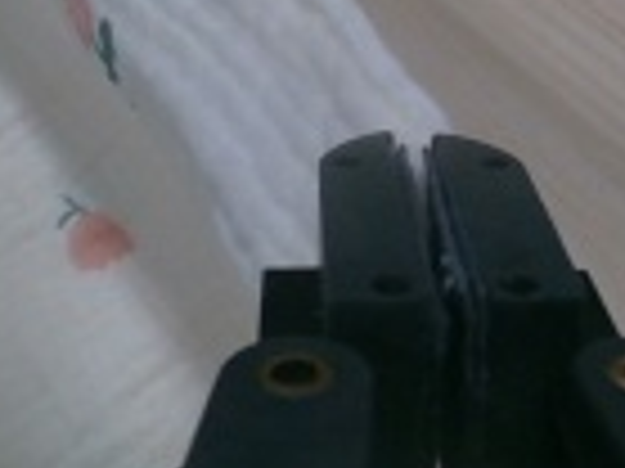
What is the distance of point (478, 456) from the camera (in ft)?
0.263

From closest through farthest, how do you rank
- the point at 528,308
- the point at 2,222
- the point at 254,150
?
1. the point at 528,308
2. the point at 254,150
3. the point at 2,222

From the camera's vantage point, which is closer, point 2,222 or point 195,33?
point 195,33

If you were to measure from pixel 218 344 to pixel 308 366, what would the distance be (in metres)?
0.143

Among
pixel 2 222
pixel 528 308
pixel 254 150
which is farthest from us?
pixel 2 222

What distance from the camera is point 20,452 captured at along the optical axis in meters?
0.208

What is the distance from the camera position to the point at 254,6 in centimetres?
15.9

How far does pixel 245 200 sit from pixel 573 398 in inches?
3.42

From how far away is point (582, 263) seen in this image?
0.209 metres

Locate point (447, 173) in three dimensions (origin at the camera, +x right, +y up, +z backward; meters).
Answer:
(0.014, 0.006, -0.099)

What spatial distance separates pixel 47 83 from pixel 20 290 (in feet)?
0.215

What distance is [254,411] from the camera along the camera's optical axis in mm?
67

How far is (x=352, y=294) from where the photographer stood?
3.13 inches

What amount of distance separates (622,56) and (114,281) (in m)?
0.134

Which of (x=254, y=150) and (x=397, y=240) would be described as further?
(x=254, y=150)

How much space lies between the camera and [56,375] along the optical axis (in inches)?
8.50

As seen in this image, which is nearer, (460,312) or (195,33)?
(460,312)

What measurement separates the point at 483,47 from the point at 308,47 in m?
0.108

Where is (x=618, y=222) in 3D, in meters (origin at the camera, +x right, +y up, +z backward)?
(0.067, 0.003, -0.213)

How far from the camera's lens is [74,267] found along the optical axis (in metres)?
0.231

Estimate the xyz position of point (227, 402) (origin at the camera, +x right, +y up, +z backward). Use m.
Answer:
(-0.006, -0.011, -0.068)

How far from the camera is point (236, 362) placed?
72 mm
